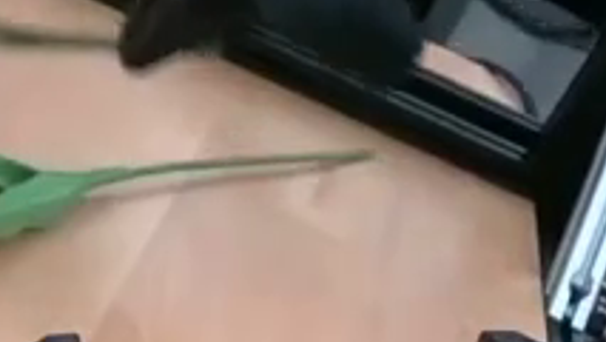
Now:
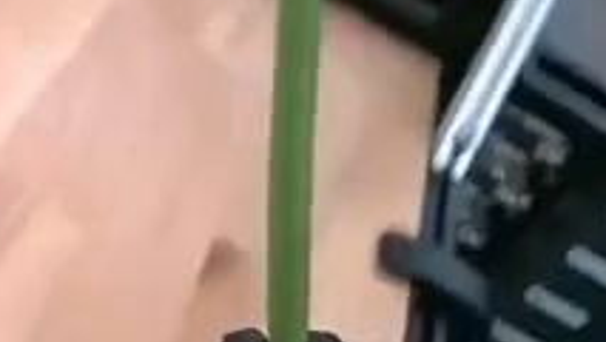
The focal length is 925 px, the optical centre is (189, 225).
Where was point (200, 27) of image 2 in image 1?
[283, 187]
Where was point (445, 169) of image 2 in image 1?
[565, 317]
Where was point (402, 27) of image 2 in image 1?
[489, 171]
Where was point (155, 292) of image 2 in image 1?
out of view
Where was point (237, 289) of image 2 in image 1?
out of view
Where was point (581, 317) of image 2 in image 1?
out of view
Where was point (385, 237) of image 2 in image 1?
out of view
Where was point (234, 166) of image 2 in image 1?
out of view
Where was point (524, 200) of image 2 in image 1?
out of view
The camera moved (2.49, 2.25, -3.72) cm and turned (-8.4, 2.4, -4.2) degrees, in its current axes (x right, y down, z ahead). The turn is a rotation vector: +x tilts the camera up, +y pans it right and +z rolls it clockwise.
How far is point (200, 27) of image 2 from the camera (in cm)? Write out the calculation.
Match in image 1: (283, 187)
Lens distortion: small
Corrected for the turn = (283, 187) rotated by (8.4, -2.4, 4.2) degrees = (253, 56)
Parallax in x = 253 - 200 = 53 px
Pixels from centre = 253 - 189 = 64 px
Depth = (focal length × move right - pixels from centre × move ahead) / parallax = (925 × 2.49 - 64 × (-3.72)) / 53 = (2303.25 - (-238.08)) / 53 = 2541.33 / 53 = 47.9 cm
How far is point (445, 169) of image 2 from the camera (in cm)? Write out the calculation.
Match in image 1: (565, 317)
Lens distortion: small
Corrected for the turn = (565, 317) rotated by (8.4, -2.4, 4.2) degrees = (516, 206)
Parallax in x = 516 - 445 = 71 px
Pixels from centre = 516 - 189 = 327 px
Depth = (focal length × move right - pixels from centre × move ahead) / parallax = (925 × 2.49 - 327 × (-3.72)) / 71 = (2303.25 - (-1216.44)) / 71 = 3519.69 / 71 = 49.6 cm
